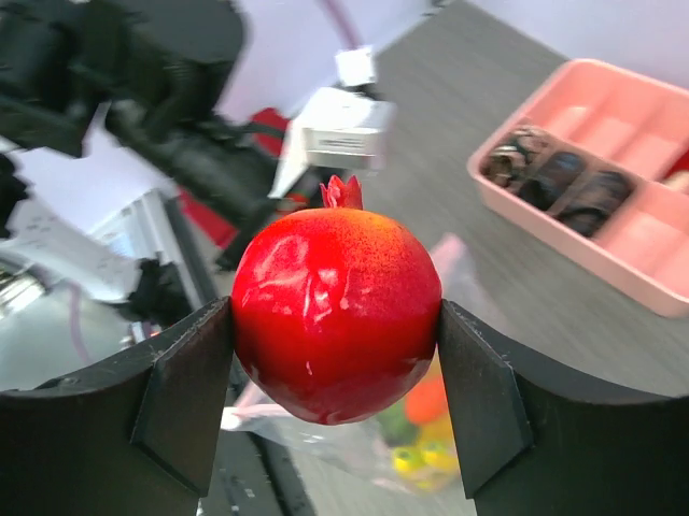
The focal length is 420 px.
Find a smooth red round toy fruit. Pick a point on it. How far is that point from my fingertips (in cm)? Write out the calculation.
Where the fingertips would meet: at (338, 308), depth: about 14.9 cm
Smooth red round toy fruit: at (336, 290), depth: about 11.6 cm
Ahead = object depth - fingertip depth = 11.6 - 14.9 = -3.3 cm
Right of the fingertips: about 0.0 cm
Down from the fingertips: about -0.9 cm
Straight-line distance = sqrt(ahead^2 + right^2 + down^2) = sqrt((-3.3)^2 + 0.0^2 + (-0.9)^2) = 3.4 cm
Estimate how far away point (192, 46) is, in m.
0.192
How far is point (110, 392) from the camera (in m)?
0.067
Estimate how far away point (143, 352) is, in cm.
9.3
